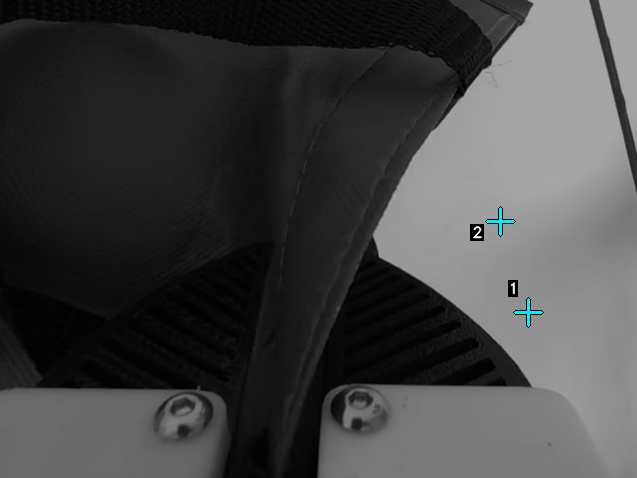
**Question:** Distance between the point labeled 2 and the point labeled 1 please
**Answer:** About 8.1 centimetres.

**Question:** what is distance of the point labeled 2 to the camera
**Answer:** Maybe 41.4 centimetres.

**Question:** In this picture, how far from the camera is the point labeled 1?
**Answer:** That's 42.1 centimetres.

